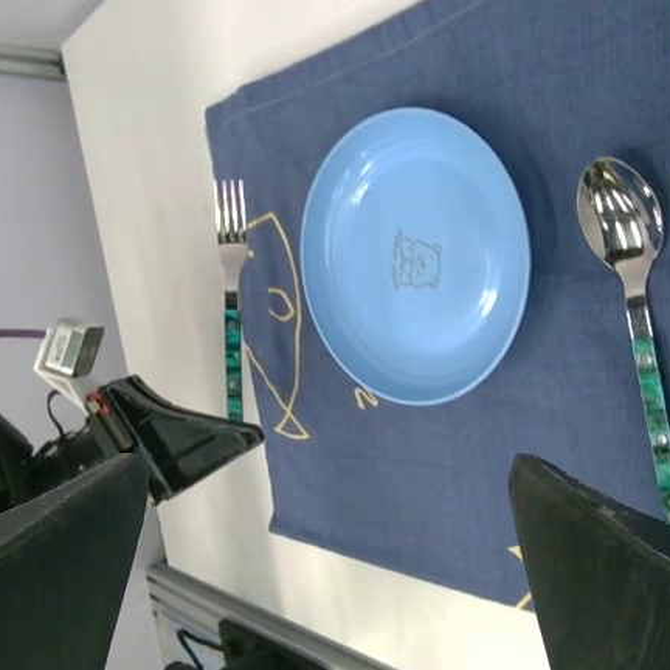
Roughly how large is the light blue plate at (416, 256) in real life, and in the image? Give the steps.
Actual size ≈ 19.7 cm
Edges: (414, 109), (414, 402)
Size in pixels = 402 - 109 = 293 px
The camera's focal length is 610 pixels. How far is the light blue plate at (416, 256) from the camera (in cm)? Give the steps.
Distance from the camera = focal length × actual size / size in pixels = 610 × 19.7 / 293 = 41.0 cm
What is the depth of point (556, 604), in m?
0.12
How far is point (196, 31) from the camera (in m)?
0.56
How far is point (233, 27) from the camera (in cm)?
52.2
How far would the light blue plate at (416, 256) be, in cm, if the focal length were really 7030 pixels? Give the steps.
Distance from the camera = focal length × actual size / size in pixels = 7030 × 19.7 / 293 = 472.7 cm
